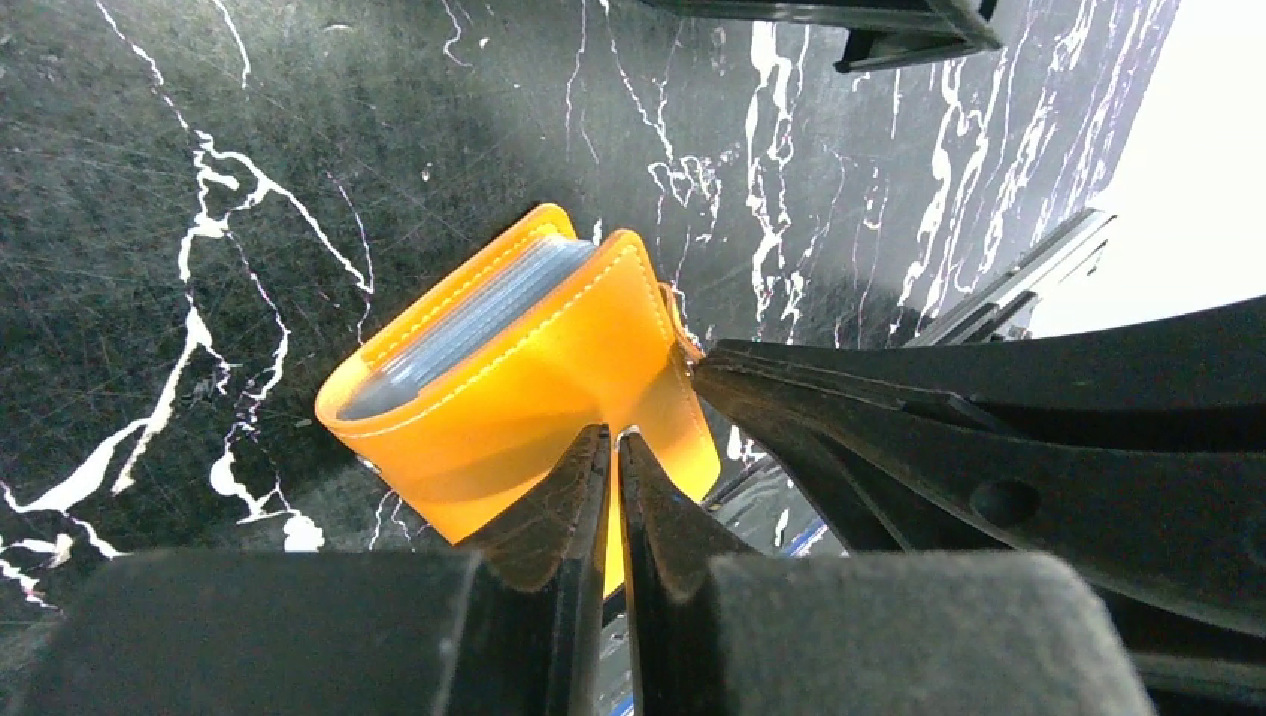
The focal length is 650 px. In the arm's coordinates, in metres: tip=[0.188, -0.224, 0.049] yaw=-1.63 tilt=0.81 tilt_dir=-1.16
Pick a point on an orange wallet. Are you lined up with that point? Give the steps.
Orange wallet: at (542, 349)
Where the gripper would land if lowered vertically: (515, 376)
Offset right in the picture ~ -0.013 m (measured parallel to the ground, though from here the point appears right of the landing spot)
Offset up in the picture ~ 0.026 m
Picture right, in the arm's axes = (cos(yaw), sin(yaw)) = (cos(-1.63), sin(-1.63)) = (-0.059, -0.998)
Picture up, in the arm's axes = (-sin(yaw), cos(yaw)) = (0.998, -0.059)
Move = offset right * picture right + offset up * picture up = -0.013 * (-0.059, -0.998) + 0.026 * (0.998, -0.059) = (0.027, 0.011) m
New position = tip + move = (0.188, -0.224) + (0.027, 0.011) = (0.215, -0.213) m
Distance to move = sqrt(0.027**2 + 0.011**2) = 0.029 m
Lined up (within 0.02 m)? 0.029 >= 0.02, so no
